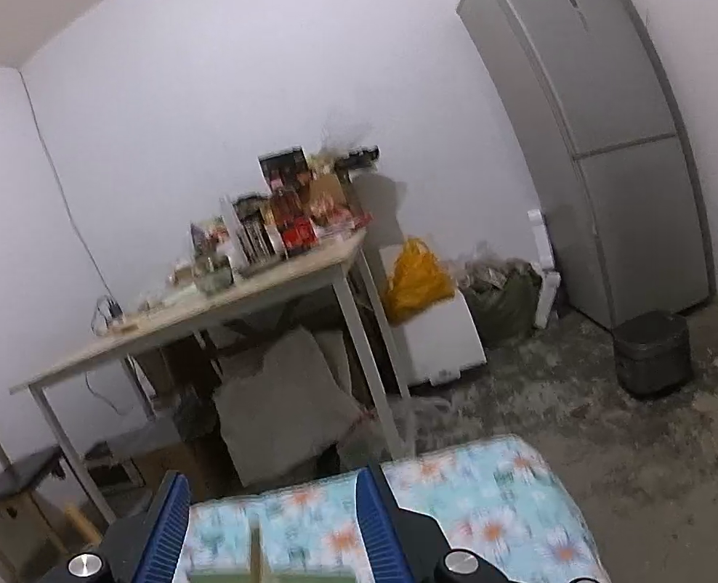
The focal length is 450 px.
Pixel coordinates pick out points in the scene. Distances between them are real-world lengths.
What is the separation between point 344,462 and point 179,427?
22.38 inches

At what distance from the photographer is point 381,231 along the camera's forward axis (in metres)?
2.301

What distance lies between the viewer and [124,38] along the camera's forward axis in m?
2.175

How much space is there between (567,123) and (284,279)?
130.1cm

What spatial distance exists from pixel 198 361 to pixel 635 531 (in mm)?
2065

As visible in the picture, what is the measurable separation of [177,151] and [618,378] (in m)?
2.369

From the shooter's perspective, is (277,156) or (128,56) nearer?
(277,156)

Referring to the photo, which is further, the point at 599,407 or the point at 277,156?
the point at 277,156

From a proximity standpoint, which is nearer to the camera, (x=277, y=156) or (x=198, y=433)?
(x=198, y=433)

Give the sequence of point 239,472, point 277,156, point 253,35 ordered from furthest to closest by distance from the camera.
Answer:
point 253,35, point 277,156, point 239,472

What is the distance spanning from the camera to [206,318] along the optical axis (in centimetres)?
106.4

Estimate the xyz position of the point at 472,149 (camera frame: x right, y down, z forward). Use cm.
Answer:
(59.3, -73.0, 217.0)

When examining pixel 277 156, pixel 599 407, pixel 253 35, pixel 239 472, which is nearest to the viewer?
pixel 599 407

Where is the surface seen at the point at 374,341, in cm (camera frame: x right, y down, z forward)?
(6.6, 20.8, 188.0)

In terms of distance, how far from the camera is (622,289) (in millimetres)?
1650

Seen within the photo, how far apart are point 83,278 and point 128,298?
12.72 inches

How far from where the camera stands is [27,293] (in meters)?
1.874

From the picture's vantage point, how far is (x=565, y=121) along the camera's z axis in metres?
1.546

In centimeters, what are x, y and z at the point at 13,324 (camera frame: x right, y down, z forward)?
(-166.9, 9.7, 171.6)

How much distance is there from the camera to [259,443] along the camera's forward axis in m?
1.532

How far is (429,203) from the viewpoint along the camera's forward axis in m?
2.249

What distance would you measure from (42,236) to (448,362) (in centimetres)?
228.4

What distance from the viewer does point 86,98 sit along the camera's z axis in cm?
225.9
